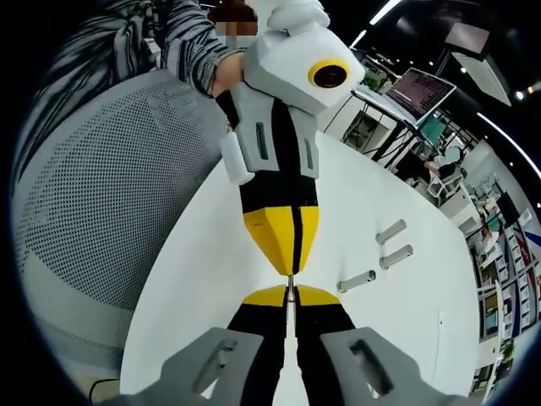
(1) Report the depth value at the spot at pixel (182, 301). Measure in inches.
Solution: about 6 in
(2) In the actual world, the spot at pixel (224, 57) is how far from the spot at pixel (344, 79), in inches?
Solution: about 4 in
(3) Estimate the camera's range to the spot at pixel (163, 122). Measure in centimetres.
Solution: about 17 cm
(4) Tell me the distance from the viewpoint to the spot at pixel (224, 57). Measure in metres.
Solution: about 0.11 m
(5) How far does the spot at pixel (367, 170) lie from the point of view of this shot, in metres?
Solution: about 0.45 m
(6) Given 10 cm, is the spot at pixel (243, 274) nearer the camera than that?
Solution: no
